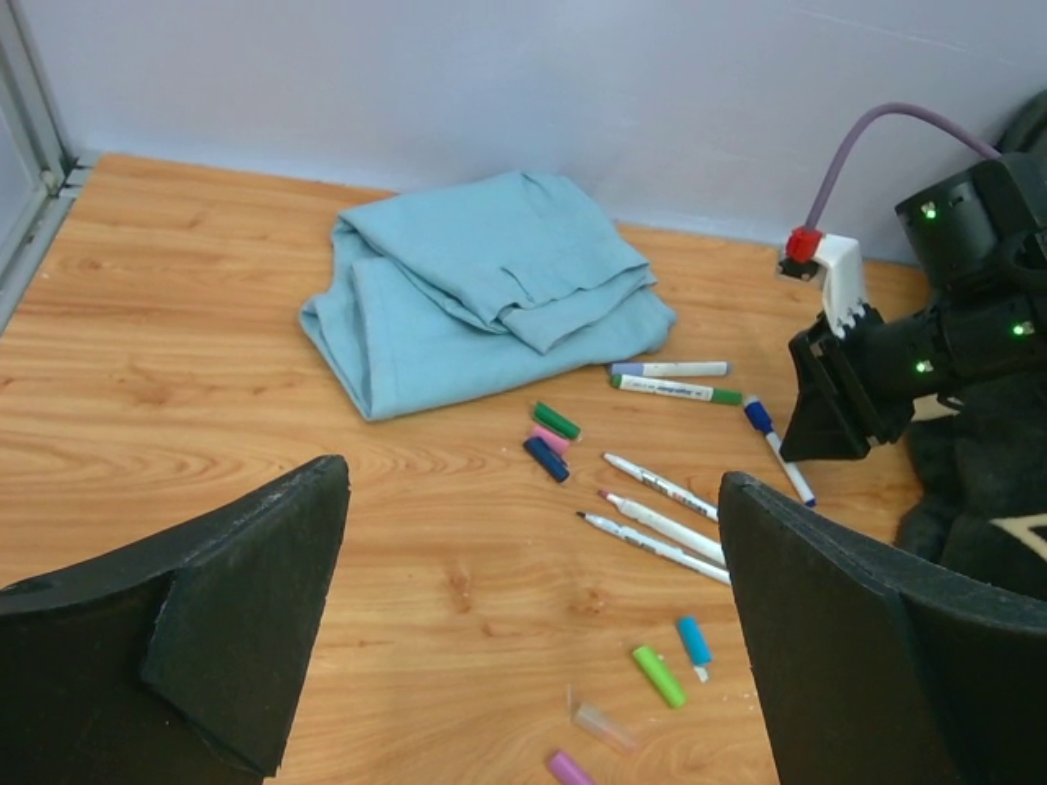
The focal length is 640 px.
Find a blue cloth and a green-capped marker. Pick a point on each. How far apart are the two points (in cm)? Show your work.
Blue cloth: at (496, 285), depth: about 54.4 cm
Green-capped marker: at (645, 654), depth: about 40.7 cm
Gap in the image plane: about 28.0 cm
Depth gap = 54.4 - 40.7 = 13.7 cm
Total distance = sqrt(gap in the image plane^2 + depth gap^2) = sqrt(28.0^2 + 13.7^2) = 31.2 cm
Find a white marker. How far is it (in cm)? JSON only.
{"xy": [606, 524], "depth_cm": 46.5}
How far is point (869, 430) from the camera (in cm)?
45.0
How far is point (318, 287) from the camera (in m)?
0.550
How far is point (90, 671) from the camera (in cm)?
6.5
